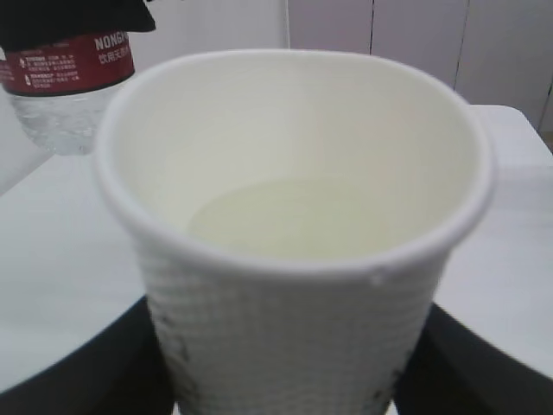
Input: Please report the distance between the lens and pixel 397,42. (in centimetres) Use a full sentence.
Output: Looking through the camera, pixel 397,42 is about 189.1 cm away.
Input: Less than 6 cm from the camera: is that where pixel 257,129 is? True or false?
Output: false
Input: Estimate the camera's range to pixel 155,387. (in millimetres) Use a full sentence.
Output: The estimated depth of pixel 155,387 from the camera is 93 mm.
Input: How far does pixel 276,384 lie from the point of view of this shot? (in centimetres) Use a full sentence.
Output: The distance from the camera to pixel 276,384 is 7.8 cm.
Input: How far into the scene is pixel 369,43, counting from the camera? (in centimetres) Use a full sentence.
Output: Pixel 369,43 lies at roughly 192.9 cm from the camera.
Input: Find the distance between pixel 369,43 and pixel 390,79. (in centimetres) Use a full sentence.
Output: Pixel 369,43 and pixel 390,79 are 196.6 cm apart.
